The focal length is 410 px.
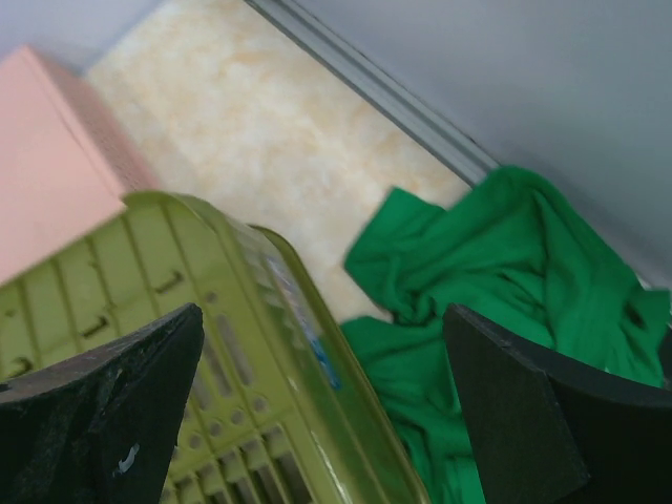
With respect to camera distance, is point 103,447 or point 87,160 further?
point 87,160

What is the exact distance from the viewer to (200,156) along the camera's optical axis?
48.7 cm

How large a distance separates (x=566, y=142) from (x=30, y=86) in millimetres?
547

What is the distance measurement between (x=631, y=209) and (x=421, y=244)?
0.571 ft

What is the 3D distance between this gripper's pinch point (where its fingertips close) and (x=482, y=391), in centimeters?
6.0

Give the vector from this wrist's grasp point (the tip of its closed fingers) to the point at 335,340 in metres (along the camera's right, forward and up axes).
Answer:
(0.003, 0.229, -0.058)

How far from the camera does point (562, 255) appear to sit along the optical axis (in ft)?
1.15

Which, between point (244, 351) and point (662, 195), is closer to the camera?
point (244, 351)

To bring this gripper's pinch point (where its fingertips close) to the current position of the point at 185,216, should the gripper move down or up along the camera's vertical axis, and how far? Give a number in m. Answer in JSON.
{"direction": "up", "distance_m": 0.048}

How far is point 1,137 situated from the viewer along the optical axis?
17.17 inches

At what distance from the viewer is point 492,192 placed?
15.79 inches

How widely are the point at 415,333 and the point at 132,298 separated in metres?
0.23

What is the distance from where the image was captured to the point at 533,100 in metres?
0.33

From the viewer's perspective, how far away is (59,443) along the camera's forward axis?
0.227 ft

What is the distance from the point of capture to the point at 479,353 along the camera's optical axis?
116 millimetres

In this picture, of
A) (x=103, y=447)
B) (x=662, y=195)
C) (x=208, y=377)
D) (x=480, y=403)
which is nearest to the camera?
(x=103, y=447)

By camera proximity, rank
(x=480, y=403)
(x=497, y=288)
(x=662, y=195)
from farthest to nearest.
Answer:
(x=497, y=288)
(x=662, y=195)
(x=480, y=403)

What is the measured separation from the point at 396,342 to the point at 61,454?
31.9 centimetres

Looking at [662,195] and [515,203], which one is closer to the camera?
[662,195]

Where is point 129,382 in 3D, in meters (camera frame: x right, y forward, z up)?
(-0.047, 0.093, -0.029)

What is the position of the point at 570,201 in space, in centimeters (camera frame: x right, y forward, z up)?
(21.9, 38.1, 5.1)

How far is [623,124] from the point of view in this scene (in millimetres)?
281

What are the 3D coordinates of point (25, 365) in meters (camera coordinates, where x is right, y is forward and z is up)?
(-0.220, 0.288, -0.078)

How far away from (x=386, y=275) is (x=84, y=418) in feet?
1.07

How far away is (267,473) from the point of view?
241 millimetres

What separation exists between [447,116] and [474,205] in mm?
107

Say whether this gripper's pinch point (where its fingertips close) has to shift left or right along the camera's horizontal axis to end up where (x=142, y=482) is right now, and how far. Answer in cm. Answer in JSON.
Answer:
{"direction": "left", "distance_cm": 4.4}
